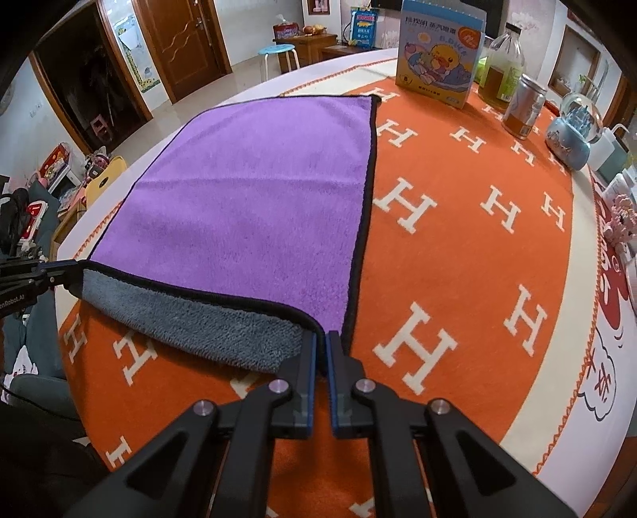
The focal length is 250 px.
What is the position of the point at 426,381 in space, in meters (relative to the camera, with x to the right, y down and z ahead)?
(0.071, 0.071, 0.139)

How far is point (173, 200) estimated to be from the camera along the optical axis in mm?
215

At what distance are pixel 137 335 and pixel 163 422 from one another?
7.8cm

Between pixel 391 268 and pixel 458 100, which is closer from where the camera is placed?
pixel 391 268

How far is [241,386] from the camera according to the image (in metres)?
0.14

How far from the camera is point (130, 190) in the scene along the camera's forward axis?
9.21 inches

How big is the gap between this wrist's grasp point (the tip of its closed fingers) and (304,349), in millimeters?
25

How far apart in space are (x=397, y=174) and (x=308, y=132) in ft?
0.37

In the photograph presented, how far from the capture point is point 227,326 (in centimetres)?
15.2

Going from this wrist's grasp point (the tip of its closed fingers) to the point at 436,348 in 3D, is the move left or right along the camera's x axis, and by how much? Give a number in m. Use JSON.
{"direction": "right", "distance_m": 0.078}

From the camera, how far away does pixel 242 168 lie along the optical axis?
0.735ft

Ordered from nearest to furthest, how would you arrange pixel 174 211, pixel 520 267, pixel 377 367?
pixel 377 367
pixel 520 267
pixel 174 211

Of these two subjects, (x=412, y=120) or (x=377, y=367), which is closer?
(x=377, y=367)

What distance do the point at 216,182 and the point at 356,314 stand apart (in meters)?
0.19

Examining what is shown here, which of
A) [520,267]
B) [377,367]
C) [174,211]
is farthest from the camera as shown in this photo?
[174,211]

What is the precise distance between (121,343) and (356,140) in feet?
1.01

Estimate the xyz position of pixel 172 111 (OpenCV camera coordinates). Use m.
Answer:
(-1.695, -1.868, 1.949)

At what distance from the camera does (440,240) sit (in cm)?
18.1

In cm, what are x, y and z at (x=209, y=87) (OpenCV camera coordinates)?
(-135.0, -228.7, 210.7)

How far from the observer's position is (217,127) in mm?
268

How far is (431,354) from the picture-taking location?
14.6cm

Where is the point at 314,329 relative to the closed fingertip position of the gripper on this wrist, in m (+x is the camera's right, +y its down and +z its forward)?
(-0.004, -0.006, 0.004)

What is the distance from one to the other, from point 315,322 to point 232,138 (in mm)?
249

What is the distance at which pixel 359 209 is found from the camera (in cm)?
19.3

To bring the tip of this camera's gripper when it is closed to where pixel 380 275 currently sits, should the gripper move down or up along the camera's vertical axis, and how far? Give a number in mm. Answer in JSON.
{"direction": "up", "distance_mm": 36}

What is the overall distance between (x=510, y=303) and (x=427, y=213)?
10.7 cm
